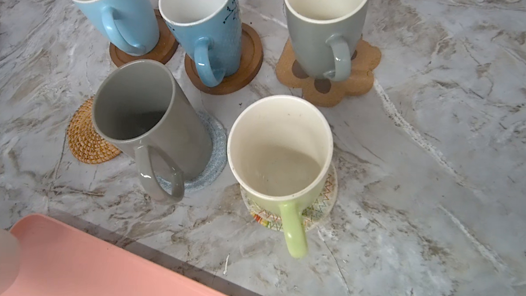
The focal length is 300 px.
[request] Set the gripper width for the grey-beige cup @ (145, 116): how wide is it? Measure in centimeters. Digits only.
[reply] 7.0
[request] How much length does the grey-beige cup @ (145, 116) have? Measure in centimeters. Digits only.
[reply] 13.0
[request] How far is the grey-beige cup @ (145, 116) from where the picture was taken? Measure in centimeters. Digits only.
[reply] 32.8
